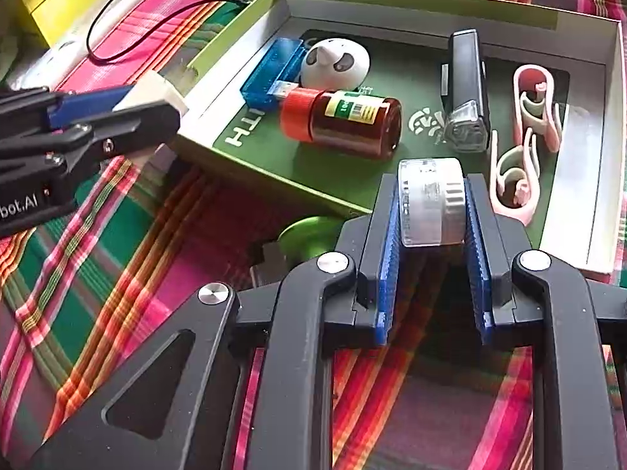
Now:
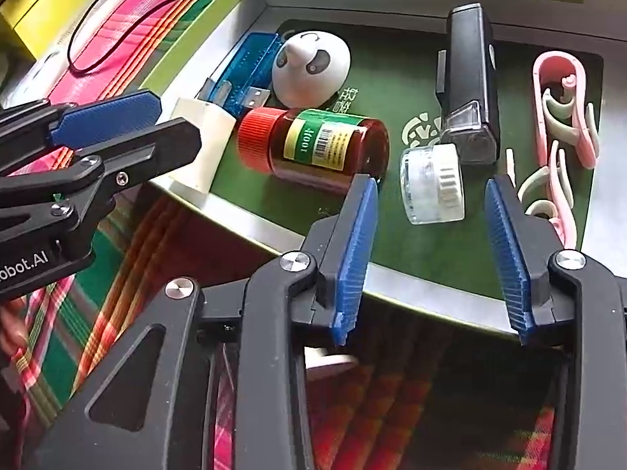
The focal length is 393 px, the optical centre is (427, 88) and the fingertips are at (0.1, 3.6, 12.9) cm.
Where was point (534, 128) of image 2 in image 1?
[513, 118]
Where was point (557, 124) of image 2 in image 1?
[531, 117]
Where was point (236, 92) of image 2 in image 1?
[269, 84]
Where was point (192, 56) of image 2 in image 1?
[224, 53]
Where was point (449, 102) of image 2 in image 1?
[452, 102]
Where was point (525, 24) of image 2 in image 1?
[509, 45]
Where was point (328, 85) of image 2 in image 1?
[352, 80]
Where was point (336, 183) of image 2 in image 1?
[365, 144]
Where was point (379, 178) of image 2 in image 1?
[394, 151]
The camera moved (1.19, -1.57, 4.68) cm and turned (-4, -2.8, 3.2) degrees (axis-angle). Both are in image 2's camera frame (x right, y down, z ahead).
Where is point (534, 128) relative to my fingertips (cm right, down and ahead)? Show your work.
In image 1: (513, 118)
Lens distortion: small
Corrected for the turn = (513, 118) rotated by (4, 2.8, -3.2) degrees = (534, 85)
Disparity in y = 85 - 128 = -43 px
Pixels from centre = 85 - 88 = -3 px
Depth = (focal length * move down - pixels from centre * move ahead) / disparity = (393 * (-1.57) - (-3) * 4.68) / (-43) = (-617.01 - (-14.04)) / (-43) = -602.97 / (-43) = 14.0 cm
Right of the camera = (x - centre x) * depth / focal length = (534 - 427) * 14.0 / 393 = 3.8 cm
Down from the camera = (y - centre y) * depth / focal length = (128 - 88) * 14.0 / 393 = 1.4 cm
Offset = (right, down, depth) - fingertips = (3.8, 1.4, 14.0) - (0.1, 3.6, 12.9) = (3.7, -2.2, 1.1) cm
If I closed now, would that point be between the fingertips? no
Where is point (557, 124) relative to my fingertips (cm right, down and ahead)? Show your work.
In image 1: (531, 117)
Lens distortion: small
Corrected for the turn = (531, 117) rotated by (4, 2.8, -3.2) degrees = (552, 83)
Disparity in y = 83 - 124 = -41 px
Pixels from centre = 83 - 88 = -5 px
Depth = (focal length * move down - pixels from centre * move ahead) / disparity = (393 * (-1.57) - (-5) * 4.68) / (-41) = (-617.01 - (-23.4)) / (-41) = -593.61 / (-41) = 14.5 cm
Right of the camera ≈ 5.0 cm
Down from the camera ≈ 1.4 cm
Offset = (right, down, depth) - fingertips = (5.0, 1.4, 14.5) - (0.1, 3.6, 12.9) = (4.9, -2.2, 1.6) cm
If I closed now, would that point be between the fingertips? no
